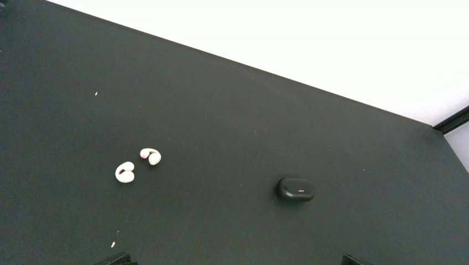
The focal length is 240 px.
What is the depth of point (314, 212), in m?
0.387
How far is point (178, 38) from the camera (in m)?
0.520
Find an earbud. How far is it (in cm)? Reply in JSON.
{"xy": [126, 176], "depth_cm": 30.7}
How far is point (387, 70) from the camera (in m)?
0.589
